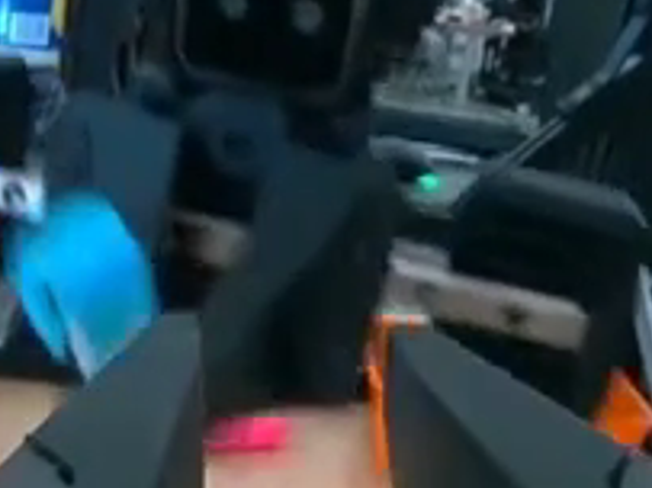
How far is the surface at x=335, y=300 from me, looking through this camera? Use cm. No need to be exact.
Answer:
23 cm.
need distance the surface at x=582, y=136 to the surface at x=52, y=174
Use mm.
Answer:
485 mm.
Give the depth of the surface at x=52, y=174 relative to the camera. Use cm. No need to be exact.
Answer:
23 cm.
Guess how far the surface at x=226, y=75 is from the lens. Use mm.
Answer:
252 mm.
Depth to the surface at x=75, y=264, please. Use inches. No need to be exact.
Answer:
5 in.
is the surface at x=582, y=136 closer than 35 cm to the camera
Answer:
No.
